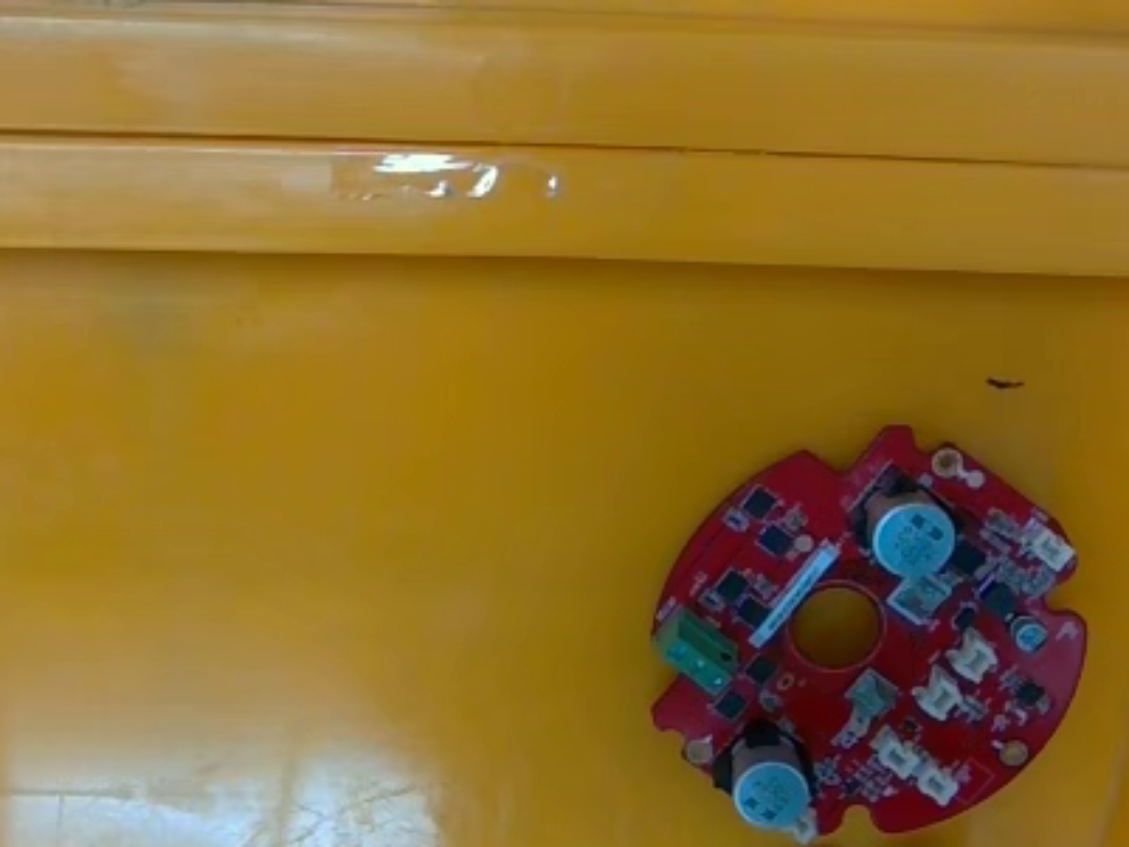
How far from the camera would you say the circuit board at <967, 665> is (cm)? The distance from the camera to the circuit board at <967, 665> is 23.9 centimetres.
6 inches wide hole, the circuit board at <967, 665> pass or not yes
